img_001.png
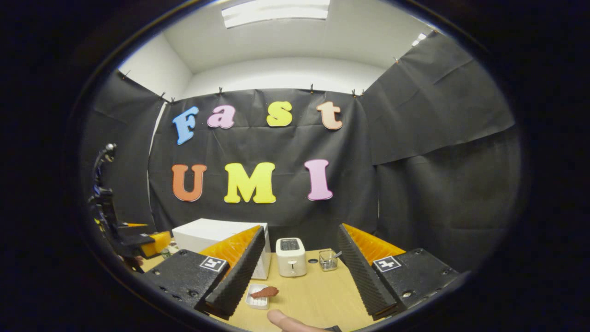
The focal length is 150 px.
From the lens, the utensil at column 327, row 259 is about 577 mm away.
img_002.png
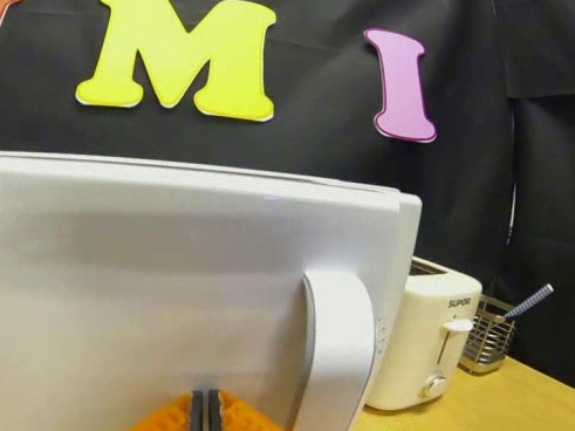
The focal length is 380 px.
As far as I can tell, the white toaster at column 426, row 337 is 318 mm from the camera.
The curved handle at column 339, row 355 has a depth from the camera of 124 mm.
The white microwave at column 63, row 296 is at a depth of 118 mm.
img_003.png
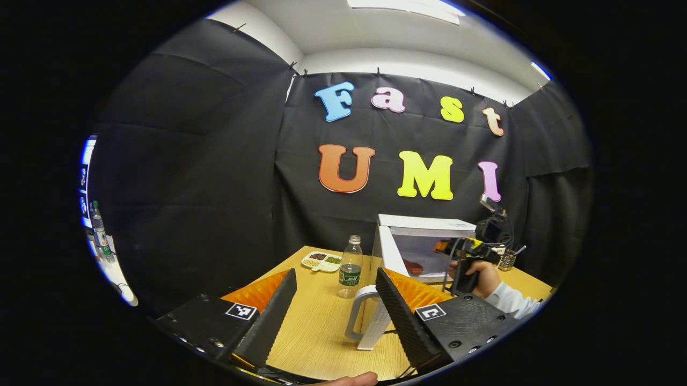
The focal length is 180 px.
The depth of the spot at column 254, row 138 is 766 mm.
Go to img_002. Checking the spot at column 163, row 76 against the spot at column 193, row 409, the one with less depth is the spot at column 193, row 409.
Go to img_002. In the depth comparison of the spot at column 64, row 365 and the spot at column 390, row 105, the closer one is the spot at column 64, row 365.
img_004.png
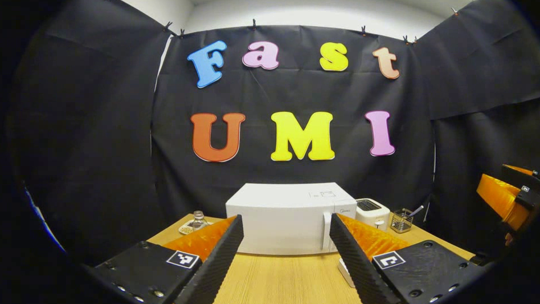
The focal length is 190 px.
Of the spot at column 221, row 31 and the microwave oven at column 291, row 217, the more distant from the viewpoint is the spot at column 221, row 31.
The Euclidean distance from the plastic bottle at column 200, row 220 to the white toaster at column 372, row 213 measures 570 mm.
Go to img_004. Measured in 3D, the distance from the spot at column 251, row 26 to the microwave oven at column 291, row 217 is 1329 mm.
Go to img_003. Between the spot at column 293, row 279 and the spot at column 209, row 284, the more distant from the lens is the spot at column 209, row 284.
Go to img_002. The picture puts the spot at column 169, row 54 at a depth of 589 mm.
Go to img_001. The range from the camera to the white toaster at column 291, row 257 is 517 mm.
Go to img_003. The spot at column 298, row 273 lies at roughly 544 mm from the camera.
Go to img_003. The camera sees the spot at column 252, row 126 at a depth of 741 mm.
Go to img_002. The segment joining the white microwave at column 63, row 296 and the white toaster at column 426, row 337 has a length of 309 mm.
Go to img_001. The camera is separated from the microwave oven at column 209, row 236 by 498 mm.
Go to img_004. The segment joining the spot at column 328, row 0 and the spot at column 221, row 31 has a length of 1118 mm.
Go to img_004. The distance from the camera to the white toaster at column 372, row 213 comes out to 543 mm.
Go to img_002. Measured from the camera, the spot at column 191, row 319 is 133 mm away.
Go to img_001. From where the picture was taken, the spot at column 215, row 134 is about 991 mm away.
